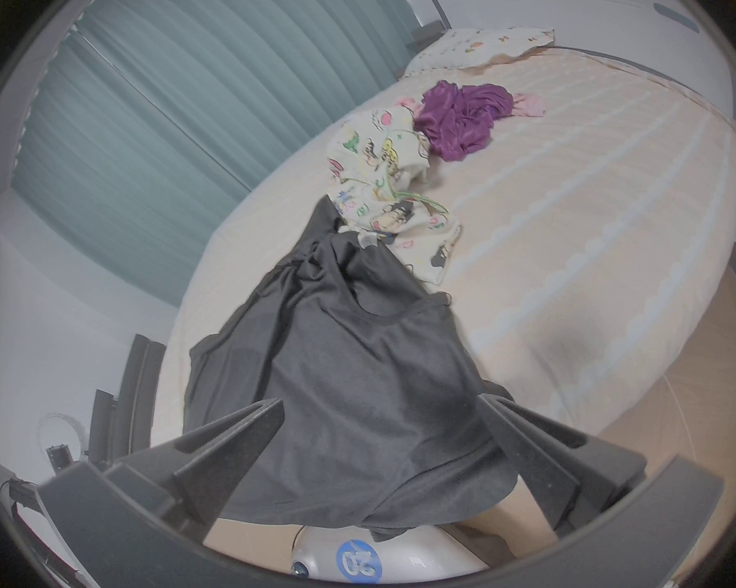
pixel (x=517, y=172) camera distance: 8.4 in
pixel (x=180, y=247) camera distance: 58.6 in
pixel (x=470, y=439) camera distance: 4.7 in
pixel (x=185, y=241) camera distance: 58.1 in
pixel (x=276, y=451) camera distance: 7.9 in
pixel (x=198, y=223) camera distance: 55.6 in
